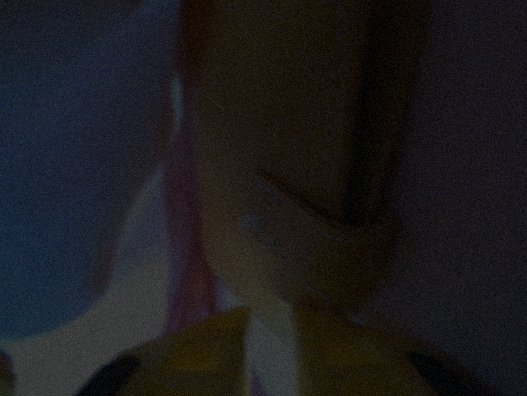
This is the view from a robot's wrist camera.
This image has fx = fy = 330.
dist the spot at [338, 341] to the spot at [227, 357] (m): 0.024
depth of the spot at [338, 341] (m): 0.070
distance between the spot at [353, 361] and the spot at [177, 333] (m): 0.039
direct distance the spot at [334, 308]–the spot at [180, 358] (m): 0.039
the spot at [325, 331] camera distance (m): 0.073
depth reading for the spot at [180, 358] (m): 0.069
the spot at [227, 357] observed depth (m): 0.064
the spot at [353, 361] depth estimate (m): 0.068
